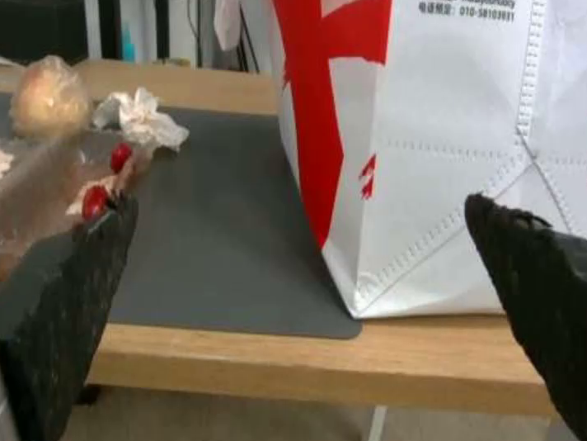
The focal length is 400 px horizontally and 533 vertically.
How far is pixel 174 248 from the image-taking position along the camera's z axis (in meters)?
0.346

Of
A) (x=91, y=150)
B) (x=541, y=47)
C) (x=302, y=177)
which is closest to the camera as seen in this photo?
(x=541, y=47)

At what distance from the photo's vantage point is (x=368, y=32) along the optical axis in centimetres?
24.4

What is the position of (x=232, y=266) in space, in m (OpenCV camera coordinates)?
(-0.051, 0.029, 0.338)

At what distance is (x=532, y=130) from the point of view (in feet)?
0.857

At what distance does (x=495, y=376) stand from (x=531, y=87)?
14.1 centimetres

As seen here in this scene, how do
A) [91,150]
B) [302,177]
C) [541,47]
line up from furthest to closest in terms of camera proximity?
[91,150]
[302,177]
[541,47]

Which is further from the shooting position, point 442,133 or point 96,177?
point 96,177

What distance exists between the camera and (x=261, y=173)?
0.476 m

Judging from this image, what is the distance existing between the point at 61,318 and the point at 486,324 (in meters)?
0.301

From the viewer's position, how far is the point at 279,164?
19.49 inches

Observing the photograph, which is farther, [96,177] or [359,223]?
[96,177]

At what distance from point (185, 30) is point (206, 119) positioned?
146.3 cm

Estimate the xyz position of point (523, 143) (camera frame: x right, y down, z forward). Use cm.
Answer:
(14.6, -3.7, 26.3)

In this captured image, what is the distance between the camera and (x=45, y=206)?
346mm

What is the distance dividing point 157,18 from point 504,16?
1.448 metres

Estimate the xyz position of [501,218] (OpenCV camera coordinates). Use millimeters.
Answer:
(58, -1, 115)

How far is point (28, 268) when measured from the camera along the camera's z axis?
8.8 cm

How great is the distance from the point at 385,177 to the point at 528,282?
0.537 ft

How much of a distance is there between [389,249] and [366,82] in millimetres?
86

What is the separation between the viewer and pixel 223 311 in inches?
11.58

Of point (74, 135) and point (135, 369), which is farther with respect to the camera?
point (74, 135)

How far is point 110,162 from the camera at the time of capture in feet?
1.354
